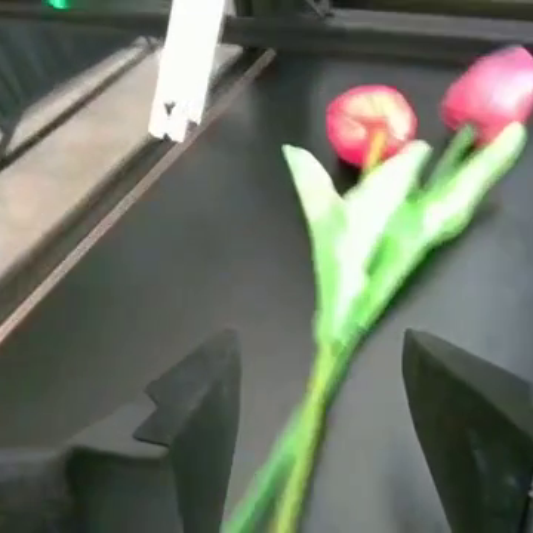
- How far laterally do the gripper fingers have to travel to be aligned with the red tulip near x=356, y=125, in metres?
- right 0.016 metres
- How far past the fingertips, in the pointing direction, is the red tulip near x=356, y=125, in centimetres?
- 9.9 centimetres
